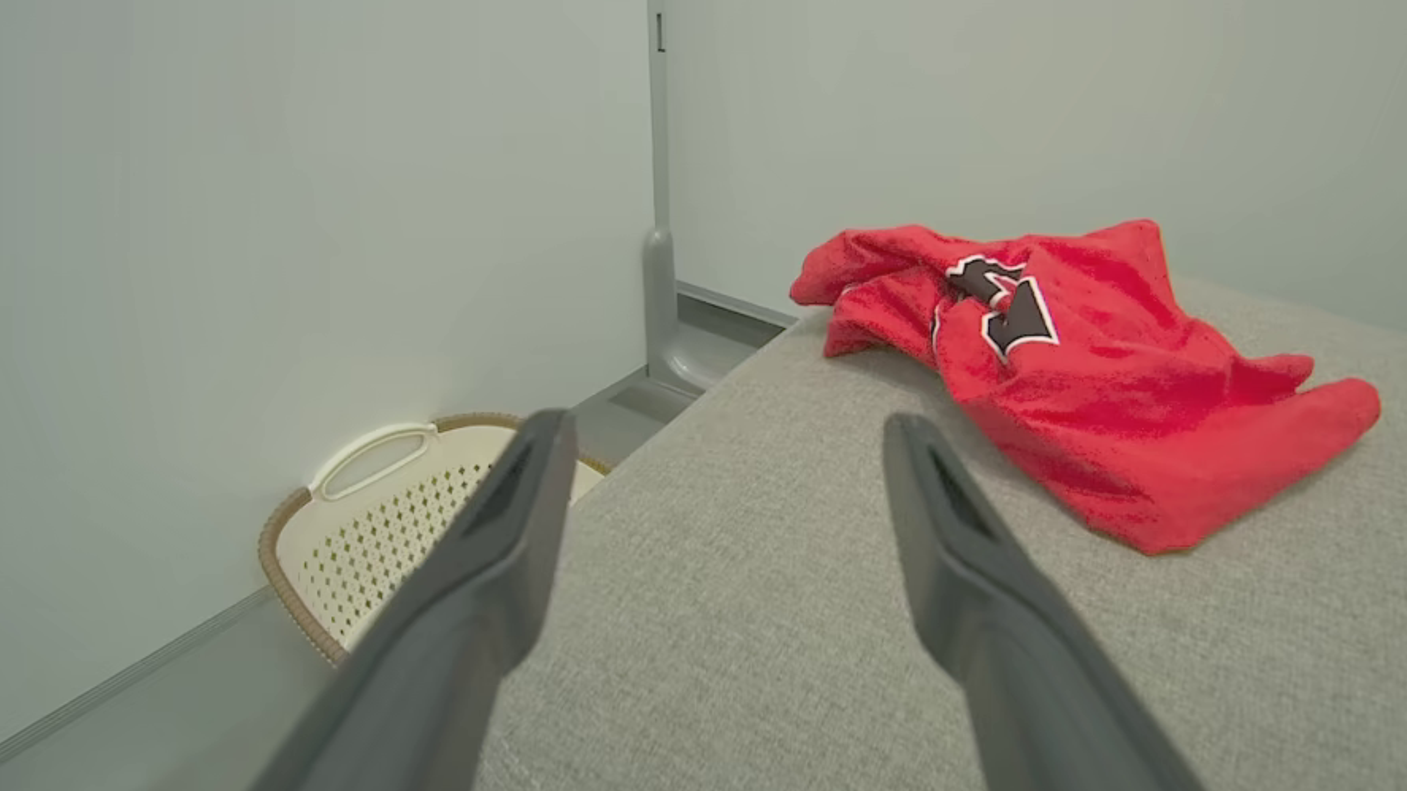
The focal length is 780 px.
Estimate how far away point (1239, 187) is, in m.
0.699
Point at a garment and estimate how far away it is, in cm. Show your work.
Pixel: (1160, 430)
Edges: (898, 228), (1290, 484)
Size in pixels = sqrt((1290 - 898)^2 + (484 - 228)^2) = 468 px
True size ≈ 19.5 cm
Depth = focal length * true size / size in pixels = 780 * 19.5 / 468 = 32.5 cm
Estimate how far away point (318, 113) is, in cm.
52.9
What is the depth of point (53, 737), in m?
0.534
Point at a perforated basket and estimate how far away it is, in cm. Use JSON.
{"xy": [349, 536], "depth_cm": 63.8}
